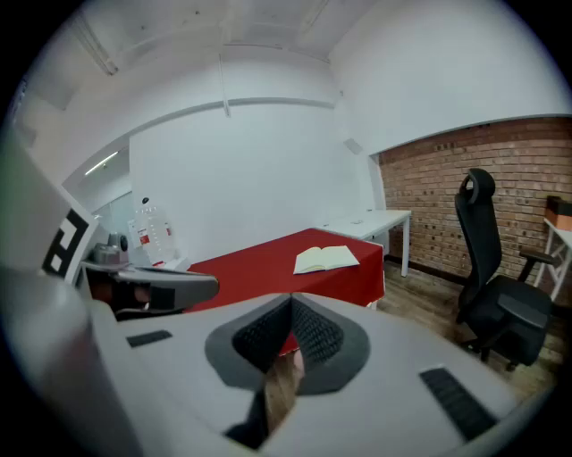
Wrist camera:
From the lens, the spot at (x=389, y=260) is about 1.653 metres away.
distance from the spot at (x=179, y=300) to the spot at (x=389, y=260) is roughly 2.220 metres
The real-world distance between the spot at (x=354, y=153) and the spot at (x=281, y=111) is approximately 0.999 metres.
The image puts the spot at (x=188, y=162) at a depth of 0.948 metres.
